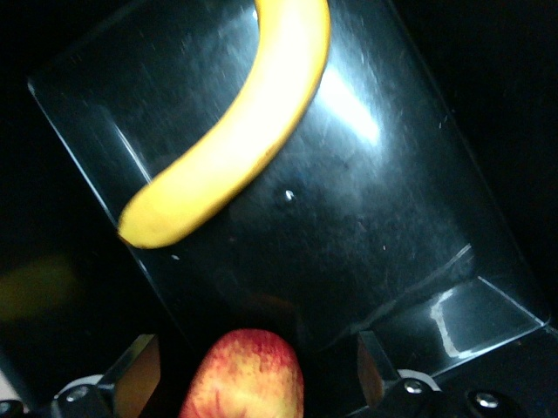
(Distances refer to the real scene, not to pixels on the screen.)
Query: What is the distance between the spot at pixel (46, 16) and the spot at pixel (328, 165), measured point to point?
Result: 0.178 m
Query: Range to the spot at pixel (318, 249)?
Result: 0.215 m
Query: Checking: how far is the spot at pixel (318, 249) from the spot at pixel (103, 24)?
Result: 0.192 m
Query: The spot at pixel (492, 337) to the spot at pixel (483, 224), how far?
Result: 0.073 m
